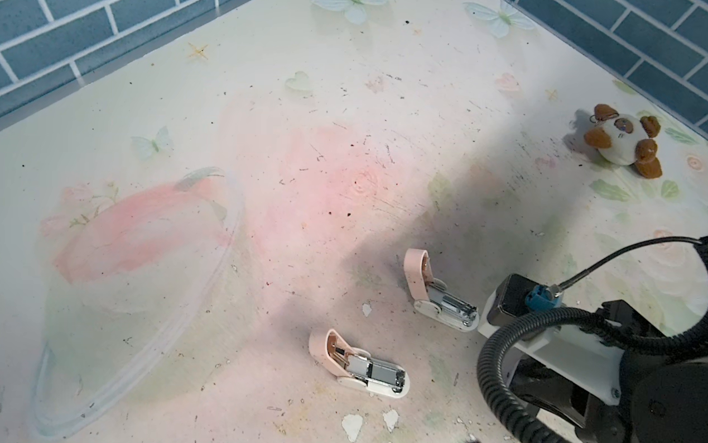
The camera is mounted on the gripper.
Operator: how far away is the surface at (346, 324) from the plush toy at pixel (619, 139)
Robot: 41.5 centimetres.
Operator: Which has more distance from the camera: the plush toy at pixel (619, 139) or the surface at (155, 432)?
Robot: The plush toy at pixel (619, 139).
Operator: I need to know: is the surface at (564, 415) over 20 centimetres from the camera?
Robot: Yes.
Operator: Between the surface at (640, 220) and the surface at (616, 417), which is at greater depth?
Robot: The surface at (640, 220).
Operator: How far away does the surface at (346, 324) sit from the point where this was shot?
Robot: 35.7 centimetres.
